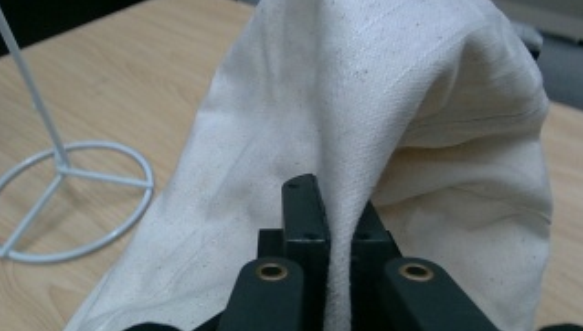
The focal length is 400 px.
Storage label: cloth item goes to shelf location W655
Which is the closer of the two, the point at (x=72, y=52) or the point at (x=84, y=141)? point at (x=84, y=141)
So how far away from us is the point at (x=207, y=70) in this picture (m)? 0.487
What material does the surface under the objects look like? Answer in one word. Wood
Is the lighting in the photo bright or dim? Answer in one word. Dim
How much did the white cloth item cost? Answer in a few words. Can't tell from the photo
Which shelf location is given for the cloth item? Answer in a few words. Shelf location W655
